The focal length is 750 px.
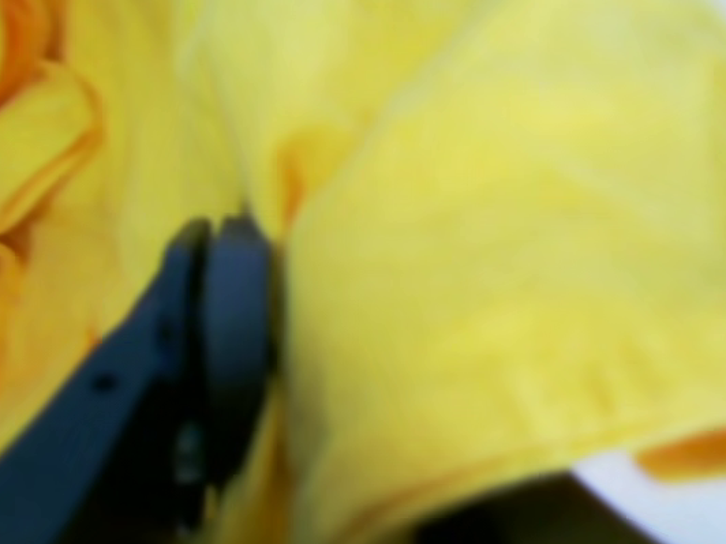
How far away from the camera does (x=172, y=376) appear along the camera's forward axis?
0.084m

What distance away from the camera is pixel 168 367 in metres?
0.084

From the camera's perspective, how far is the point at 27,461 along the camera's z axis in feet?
0.218

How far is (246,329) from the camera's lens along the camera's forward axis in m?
0.091

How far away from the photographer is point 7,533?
0.058 metres

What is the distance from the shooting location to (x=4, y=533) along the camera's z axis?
0.189 ft

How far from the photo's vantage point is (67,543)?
0.059m
